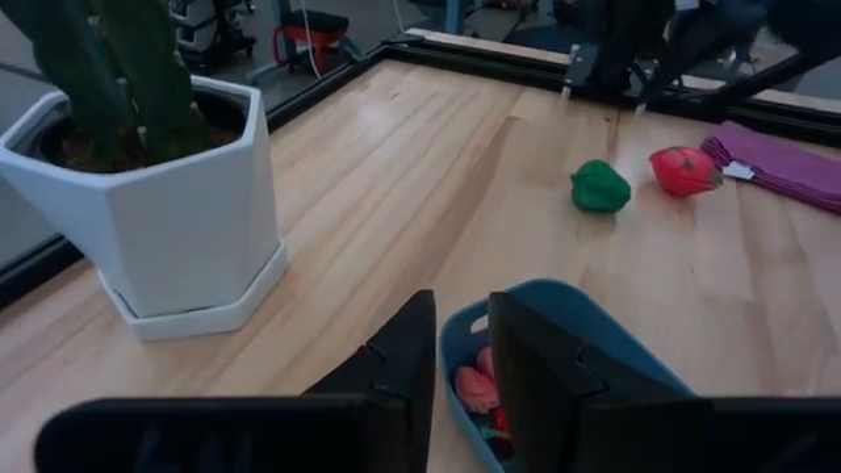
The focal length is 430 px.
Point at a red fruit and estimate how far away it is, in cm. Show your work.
Location: (687, 175)
Opposite edges: (679, 147), (692, 193)
Size in the image = sqrt((692 - 679)^2 + (193 - 147)^2) = 48 px
Actual size ≈ 5.0 cm
Depth = focal length * actual size / size in the image = 430 * 5.0 / 48 = 44.8 cm
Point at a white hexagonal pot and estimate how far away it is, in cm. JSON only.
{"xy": [171, 222], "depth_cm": 23.3}
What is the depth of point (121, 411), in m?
0.035
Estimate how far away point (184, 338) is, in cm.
29.7
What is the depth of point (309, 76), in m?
2.738
